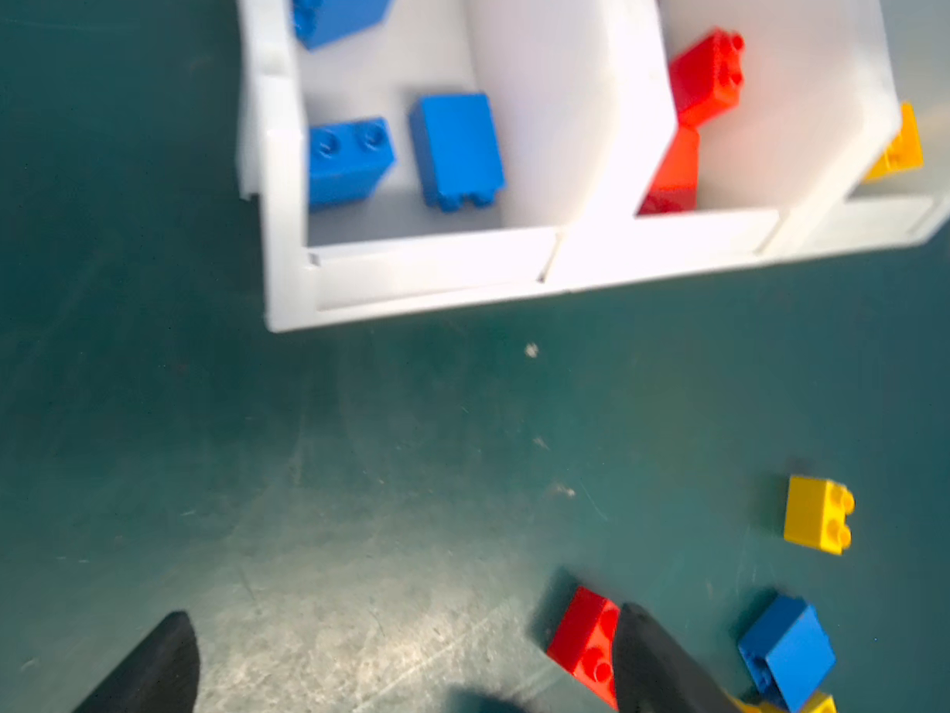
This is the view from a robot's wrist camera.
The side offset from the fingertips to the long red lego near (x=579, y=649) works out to 7.3 cm right.
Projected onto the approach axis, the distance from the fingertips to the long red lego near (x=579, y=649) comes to 7.0 cm.
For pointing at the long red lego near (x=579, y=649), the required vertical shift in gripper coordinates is down.
